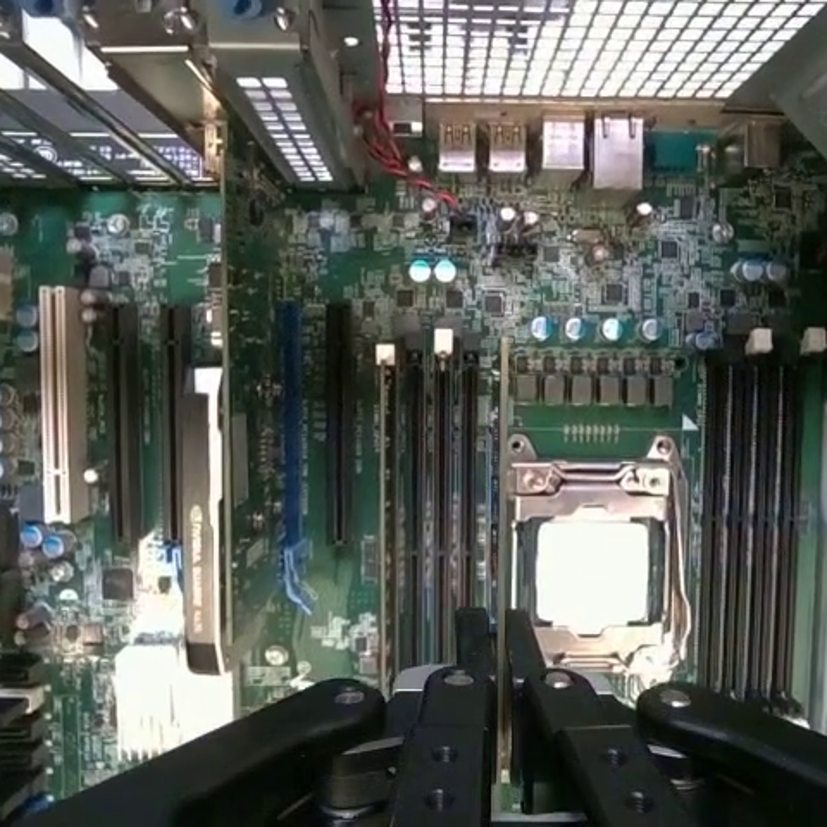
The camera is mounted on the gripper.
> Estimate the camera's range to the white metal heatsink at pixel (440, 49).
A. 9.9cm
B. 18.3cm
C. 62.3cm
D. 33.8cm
B
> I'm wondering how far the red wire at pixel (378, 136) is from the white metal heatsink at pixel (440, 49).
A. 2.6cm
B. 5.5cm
B
